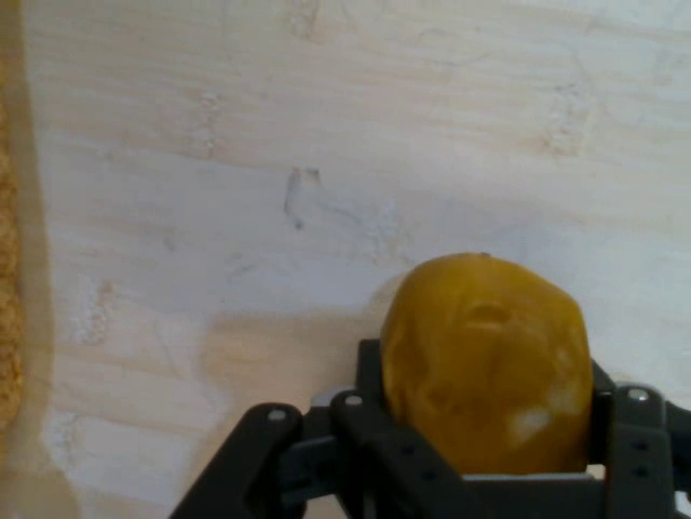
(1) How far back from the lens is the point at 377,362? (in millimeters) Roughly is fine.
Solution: The point at 377,362 sits about 161 millimetres away.
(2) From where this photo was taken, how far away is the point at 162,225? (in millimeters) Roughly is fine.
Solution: I'd say 229 millimetres.
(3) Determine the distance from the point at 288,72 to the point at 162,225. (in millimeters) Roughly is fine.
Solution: I get 69 millimetres.
